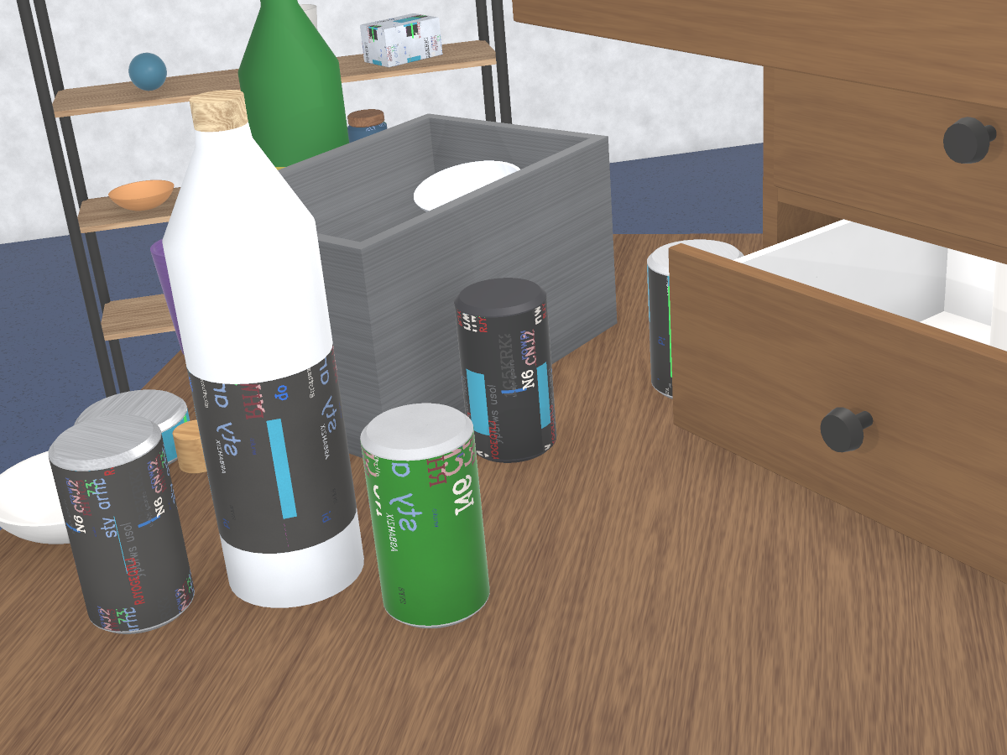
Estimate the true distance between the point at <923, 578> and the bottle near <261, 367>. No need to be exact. About 16 inches.
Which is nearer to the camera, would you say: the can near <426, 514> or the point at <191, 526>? The can near <426, 514>.
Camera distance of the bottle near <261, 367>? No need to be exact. About 31 inches.
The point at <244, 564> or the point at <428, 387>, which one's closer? The point at <244, 564>.
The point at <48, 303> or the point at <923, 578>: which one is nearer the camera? The point at <923, 578>.
